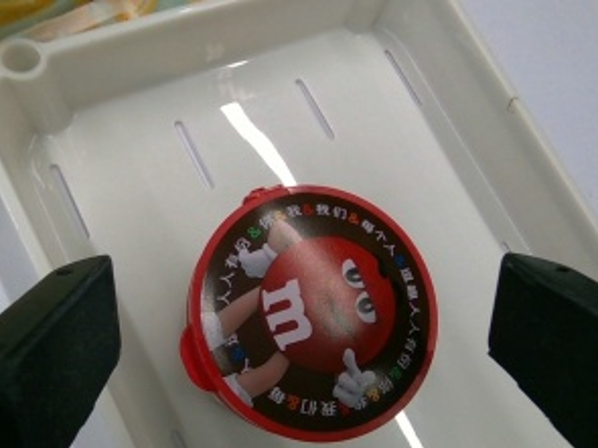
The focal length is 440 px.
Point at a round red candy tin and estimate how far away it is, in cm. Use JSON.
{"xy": [309, 337], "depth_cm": 10.5}
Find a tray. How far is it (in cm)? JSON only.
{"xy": [213, 100], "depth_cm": 20.4}
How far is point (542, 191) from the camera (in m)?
0.199
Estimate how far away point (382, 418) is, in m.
0.106
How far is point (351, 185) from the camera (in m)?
0.209
